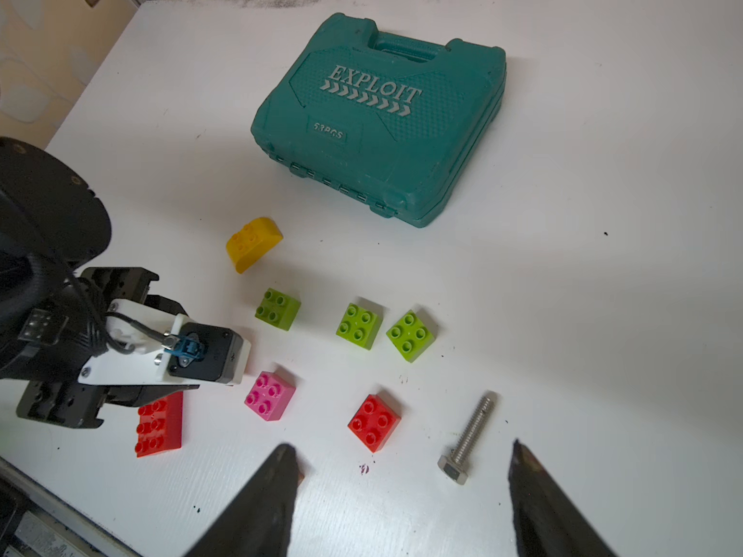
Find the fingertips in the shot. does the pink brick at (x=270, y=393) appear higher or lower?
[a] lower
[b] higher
[b] higher

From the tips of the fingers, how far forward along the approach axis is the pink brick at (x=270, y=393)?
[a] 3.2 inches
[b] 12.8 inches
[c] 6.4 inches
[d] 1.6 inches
[c] 6.4 inches

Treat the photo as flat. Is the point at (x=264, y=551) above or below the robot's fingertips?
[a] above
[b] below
[b] below

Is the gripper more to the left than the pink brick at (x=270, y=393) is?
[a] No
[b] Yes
[a] No

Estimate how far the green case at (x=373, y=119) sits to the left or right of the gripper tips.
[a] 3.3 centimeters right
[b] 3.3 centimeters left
[b] 3.3 centimeters left

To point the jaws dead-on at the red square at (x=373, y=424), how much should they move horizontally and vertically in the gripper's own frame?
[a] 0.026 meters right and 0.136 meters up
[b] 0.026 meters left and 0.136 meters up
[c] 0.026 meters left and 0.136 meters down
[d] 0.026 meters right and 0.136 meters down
[c] 0.026 meters left and 0.136 meters down

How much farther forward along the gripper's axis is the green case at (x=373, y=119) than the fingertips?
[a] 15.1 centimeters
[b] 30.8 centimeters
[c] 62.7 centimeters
[b] 30.8 centimeters

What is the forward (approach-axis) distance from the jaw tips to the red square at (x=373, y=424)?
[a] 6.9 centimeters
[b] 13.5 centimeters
[b] 13.5 centimeters

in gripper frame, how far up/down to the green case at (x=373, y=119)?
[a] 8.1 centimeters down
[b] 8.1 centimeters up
[b] 8.1 centimeters up

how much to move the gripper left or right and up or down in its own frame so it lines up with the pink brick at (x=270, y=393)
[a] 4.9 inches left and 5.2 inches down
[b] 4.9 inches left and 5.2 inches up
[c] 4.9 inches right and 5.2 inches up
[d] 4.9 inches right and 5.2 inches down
[a] 4.9 inches left and 5.2 inches down

